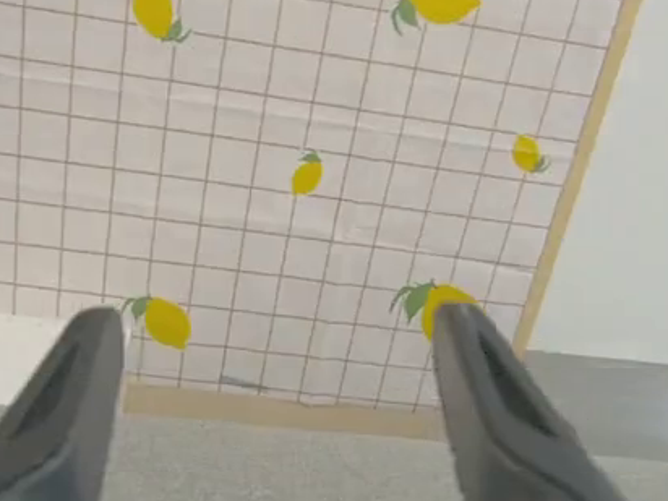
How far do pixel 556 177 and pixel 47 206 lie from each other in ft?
1.853

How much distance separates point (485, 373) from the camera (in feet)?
0.328

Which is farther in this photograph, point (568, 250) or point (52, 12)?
point (568, 250)

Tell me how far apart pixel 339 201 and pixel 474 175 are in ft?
0.494

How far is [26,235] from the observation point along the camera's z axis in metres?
0.851

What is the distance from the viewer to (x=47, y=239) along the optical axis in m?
0.856

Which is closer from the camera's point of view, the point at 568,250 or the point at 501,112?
the point at 501,112

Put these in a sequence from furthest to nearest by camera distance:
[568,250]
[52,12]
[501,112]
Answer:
[568,250]
[501,112]
[52,12]

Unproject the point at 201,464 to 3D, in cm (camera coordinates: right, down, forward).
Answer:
(-6.6, 10.5, 38.2)

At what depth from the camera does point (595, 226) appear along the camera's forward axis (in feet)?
3.757

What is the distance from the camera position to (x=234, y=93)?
2.707 feet

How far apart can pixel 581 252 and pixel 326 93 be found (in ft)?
1.653

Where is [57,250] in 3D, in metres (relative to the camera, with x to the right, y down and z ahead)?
(-0.313, -0.002, 0.864)

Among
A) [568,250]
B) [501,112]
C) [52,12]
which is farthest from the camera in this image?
[568,250]

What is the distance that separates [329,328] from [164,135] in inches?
11.92

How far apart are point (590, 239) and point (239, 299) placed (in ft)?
1.727

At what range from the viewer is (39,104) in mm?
796

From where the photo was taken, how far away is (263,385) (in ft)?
3.191

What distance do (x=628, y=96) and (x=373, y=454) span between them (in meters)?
0.799

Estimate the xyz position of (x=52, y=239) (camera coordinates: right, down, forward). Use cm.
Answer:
(-31.5, -1.4, 85.7)

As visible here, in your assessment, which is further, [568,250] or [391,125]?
[568,250]

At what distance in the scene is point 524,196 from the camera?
3.018 ft

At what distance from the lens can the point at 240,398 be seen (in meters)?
0.974
